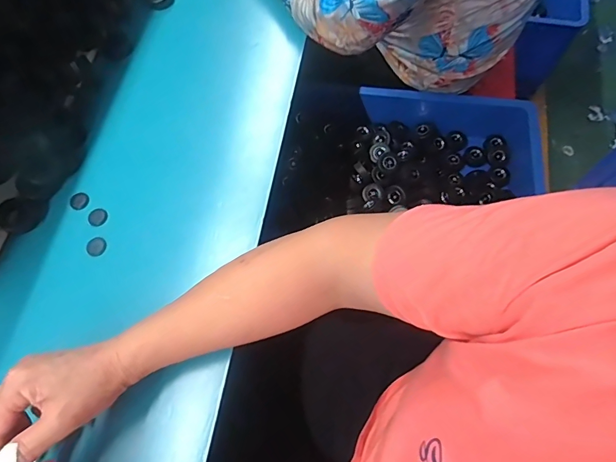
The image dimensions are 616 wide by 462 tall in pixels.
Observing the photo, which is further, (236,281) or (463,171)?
(463,171)

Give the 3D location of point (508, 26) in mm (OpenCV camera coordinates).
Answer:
(313, -320, 655)

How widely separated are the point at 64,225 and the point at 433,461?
0.441 metres

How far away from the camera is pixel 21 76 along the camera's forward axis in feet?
1.625

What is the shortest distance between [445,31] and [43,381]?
0.693 m

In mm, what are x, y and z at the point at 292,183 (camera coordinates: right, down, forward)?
(-28, -86, 745)

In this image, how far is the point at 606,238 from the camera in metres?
0.204

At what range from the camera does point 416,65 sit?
28.01 inches

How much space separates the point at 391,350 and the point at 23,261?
0.431 meters

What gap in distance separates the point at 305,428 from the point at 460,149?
56.7 cm

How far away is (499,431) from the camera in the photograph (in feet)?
0.786

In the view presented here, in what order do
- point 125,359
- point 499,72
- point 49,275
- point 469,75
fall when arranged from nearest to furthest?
point 125,359, point 49,275, point 469,75, point 499,72

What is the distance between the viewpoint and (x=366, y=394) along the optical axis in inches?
20.39

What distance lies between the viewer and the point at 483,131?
78.1 centimetres

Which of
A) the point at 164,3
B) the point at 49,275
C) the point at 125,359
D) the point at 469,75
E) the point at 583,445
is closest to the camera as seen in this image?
the point at 583,445

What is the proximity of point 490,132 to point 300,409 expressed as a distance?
23.31 inches

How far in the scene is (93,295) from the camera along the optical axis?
483 mm

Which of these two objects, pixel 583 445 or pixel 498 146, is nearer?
pixel 583 445

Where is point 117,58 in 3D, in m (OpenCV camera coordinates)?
(-0.258, -0.234, 0.557)

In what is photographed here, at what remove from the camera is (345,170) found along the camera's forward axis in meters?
0.713

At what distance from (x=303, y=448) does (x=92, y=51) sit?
57.8cm

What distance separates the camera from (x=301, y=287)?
353 mm
